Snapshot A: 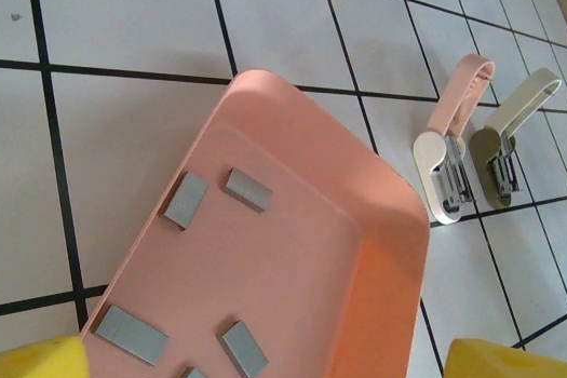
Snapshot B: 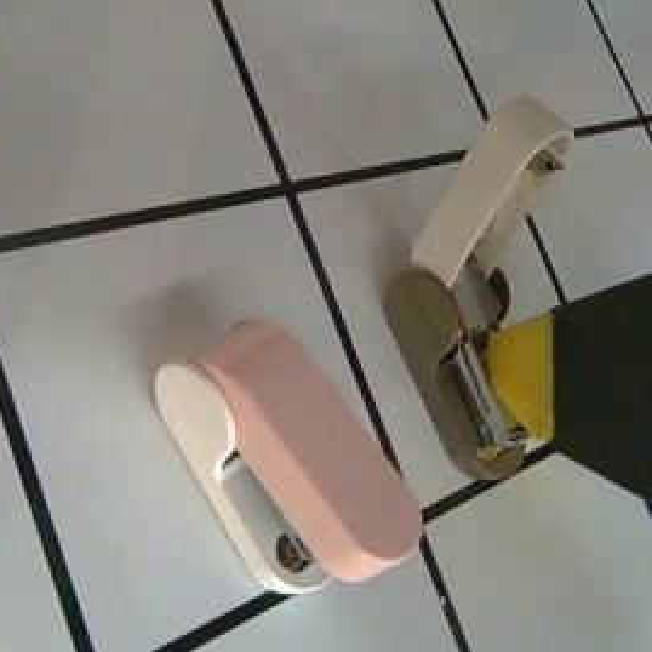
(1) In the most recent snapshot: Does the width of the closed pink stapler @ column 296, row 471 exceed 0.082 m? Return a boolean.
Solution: false
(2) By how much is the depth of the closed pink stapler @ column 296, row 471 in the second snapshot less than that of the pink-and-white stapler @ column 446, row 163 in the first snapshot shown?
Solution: 0.092 m
